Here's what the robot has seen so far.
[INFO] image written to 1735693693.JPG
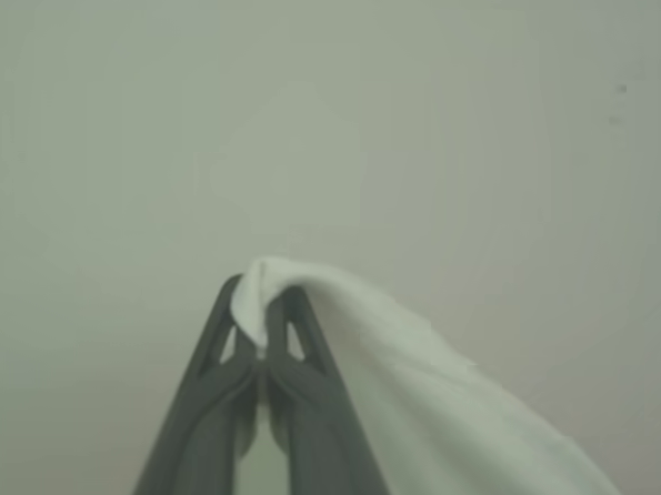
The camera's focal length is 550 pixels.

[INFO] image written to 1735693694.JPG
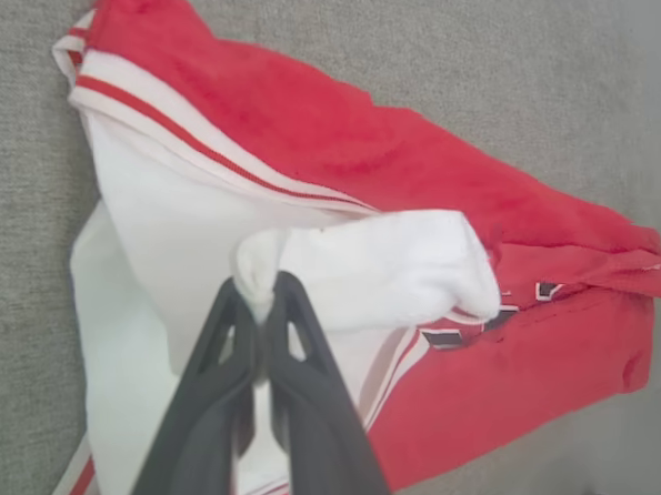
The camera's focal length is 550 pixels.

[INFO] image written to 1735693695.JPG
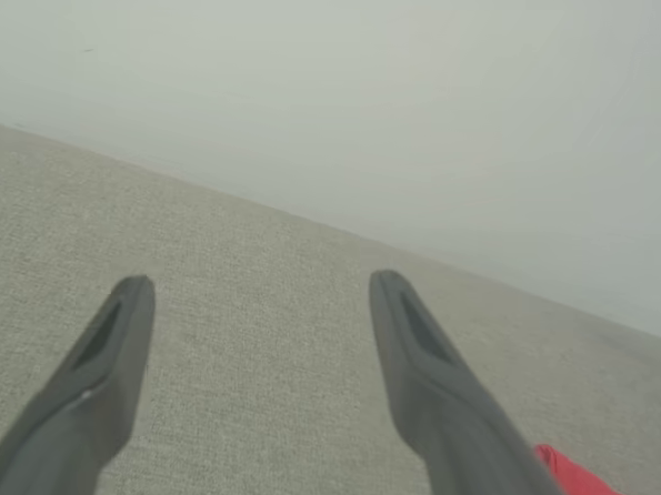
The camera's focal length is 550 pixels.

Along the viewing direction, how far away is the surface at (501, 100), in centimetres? 65.1 centimetres
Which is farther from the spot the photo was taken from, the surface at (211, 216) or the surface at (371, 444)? the surface at (211, 216)
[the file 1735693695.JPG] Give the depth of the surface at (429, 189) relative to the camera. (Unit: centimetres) 69.3 centimetres
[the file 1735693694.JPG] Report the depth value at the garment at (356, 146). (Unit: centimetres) 21.9 centimetres
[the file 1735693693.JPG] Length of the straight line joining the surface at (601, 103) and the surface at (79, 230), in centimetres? 31.7 centimetres
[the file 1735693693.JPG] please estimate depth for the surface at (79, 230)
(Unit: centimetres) 25.9 centimetres
